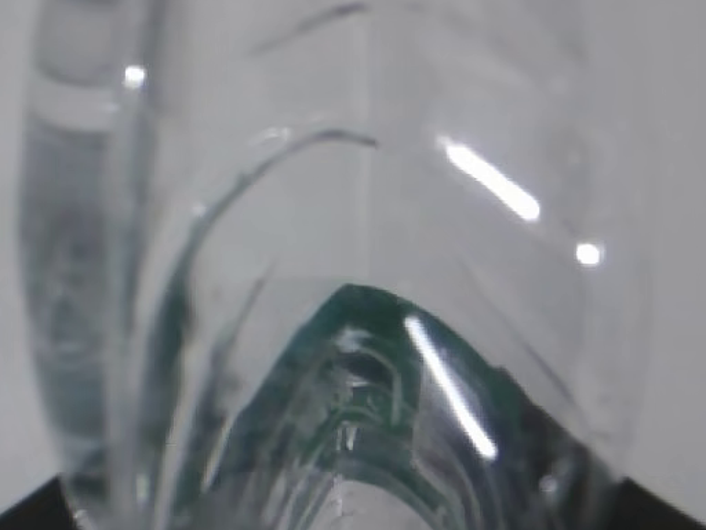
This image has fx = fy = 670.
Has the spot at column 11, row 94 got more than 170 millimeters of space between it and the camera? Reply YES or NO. YES
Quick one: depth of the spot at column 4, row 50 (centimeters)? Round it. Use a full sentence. The spot at column 4, row 50 is at a depth of 24 centimeters.
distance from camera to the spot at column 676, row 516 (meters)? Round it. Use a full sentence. The spot at column 676, row 516 has a depth from the camera of 0.07 meters.
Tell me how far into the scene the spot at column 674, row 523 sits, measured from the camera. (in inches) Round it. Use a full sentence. Seen from the camera, the spot at column 674, row 523 lies at a depth of 3 inches.
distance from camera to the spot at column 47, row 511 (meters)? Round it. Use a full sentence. The spot at column 47, row 511 sits 0.07 meters from the camera.
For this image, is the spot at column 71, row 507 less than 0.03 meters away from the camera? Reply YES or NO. NO
